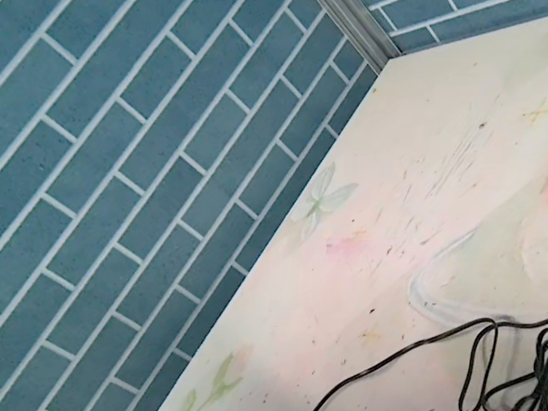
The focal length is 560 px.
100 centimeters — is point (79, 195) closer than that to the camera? Yes.
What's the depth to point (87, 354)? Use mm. Roughly 706 millimeters.
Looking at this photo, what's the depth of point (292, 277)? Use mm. Roughly 608 millimeters.
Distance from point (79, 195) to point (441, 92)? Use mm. Roughly 410 millimeters.
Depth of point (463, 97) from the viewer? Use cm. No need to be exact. Roughly 56 centimeters.
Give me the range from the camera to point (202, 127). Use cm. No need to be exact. Roughly 75 centimeters.
